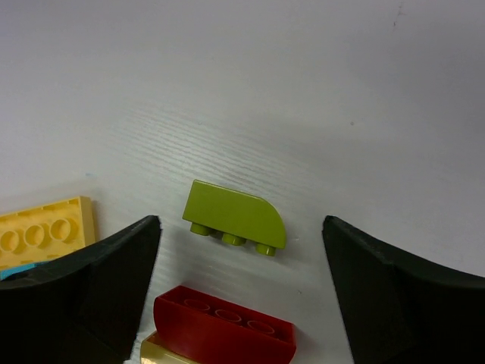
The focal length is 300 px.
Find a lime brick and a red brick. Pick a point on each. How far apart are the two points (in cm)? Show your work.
Lime brick: pixel (235, 218), depth: about 13.0 cm
Red brick: pixel (224, 326), depth: about 12.5 cm
Difference in the image plane: about 4.5 cm
Depth difference = 13.0 - 12.5 = 0.5 cm
Straight-line distance = sqrt(difference in the image plane^2 + depth difference^2) = sqrt(4.5^2 + 0.5^2) = 4.5 cm
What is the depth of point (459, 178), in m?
0.149
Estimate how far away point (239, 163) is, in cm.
16.6
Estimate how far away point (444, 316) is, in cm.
5.9
